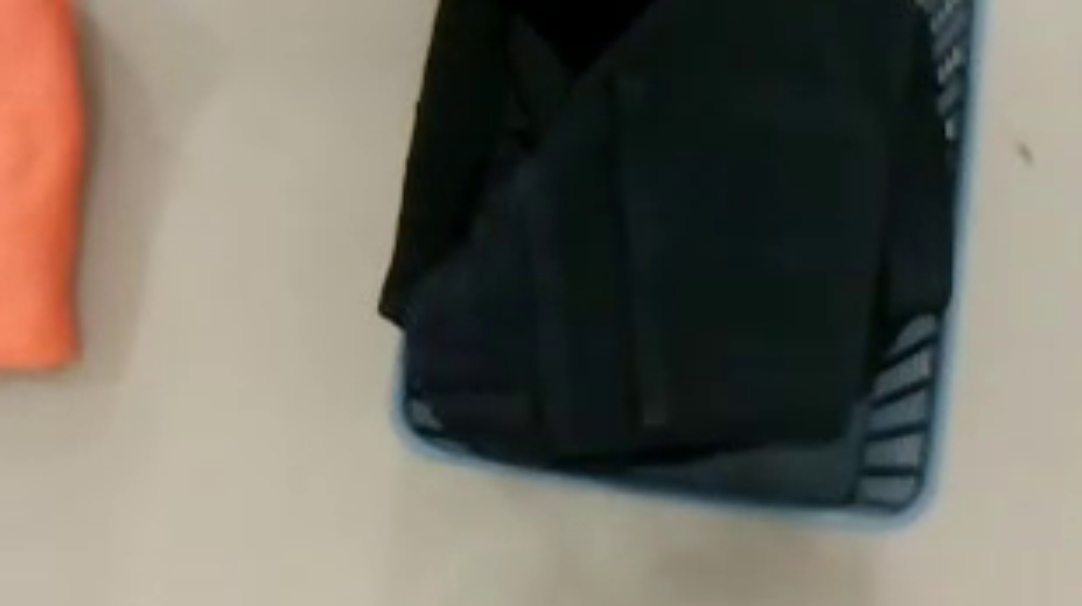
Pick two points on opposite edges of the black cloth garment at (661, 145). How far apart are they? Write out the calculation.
Physical size ≈ 22.1 cm
Edge pixels: (409, 176), (941, 112)
Apparent size = √((941 - 409)² + (176 - 112)²) = 536 px
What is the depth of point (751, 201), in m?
0.453
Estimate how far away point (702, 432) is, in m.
0.453
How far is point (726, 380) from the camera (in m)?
0.452
